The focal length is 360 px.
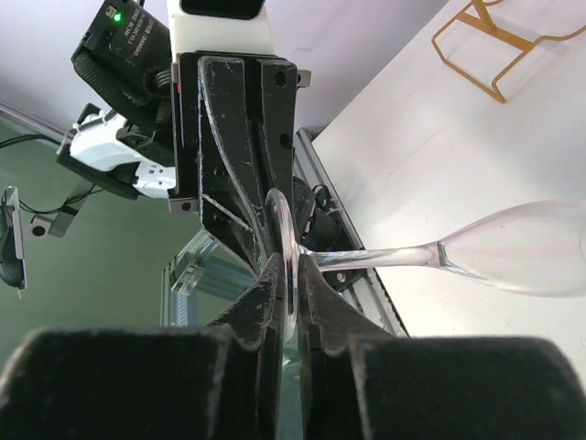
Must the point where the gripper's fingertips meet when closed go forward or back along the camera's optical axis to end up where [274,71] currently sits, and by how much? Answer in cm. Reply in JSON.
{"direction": "forward", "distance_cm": 3.8}

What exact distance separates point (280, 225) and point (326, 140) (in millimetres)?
572

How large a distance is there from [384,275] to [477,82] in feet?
0.994

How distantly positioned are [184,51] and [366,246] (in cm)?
40.5

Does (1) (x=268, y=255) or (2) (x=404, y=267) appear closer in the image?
(1) (x=268, y=255)

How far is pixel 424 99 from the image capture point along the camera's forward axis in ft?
1.863

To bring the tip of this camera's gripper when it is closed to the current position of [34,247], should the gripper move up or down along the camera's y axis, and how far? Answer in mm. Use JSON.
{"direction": "down", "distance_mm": 47}

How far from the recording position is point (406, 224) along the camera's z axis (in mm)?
498

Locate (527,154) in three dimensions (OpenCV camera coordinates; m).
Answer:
(0.271, -0.076, 0.414)

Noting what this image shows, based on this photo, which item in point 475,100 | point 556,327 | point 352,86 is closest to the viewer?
point 556,327

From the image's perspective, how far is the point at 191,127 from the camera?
19.6 cm

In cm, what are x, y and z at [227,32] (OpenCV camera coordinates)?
(-3.7, -10.0, 19.0)

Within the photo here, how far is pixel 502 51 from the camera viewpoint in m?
0.497

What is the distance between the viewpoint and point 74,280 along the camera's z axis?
116.6 centimetres

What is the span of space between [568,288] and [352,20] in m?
0.571

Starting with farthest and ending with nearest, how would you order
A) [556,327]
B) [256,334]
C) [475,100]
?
[475,100] → [556,327] → [256,334]

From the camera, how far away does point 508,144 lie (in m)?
0.436

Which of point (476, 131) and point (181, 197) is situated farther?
point (476, 131)

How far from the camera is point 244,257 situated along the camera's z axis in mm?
200

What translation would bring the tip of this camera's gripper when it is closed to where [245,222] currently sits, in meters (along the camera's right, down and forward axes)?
(-0.025, -0.015, 0.044)

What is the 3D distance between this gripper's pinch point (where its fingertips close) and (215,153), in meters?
0.085

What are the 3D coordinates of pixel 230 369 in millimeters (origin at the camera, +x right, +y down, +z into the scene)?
(-8, 18, 43)

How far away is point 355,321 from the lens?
0.081 meters

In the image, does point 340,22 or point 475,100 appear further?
point 340,22

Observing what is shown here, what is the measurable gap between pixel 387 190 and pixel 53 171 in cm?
65.6

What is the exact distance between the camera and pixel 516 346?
3.3cm

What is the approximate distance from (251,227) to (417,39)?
1.997ft
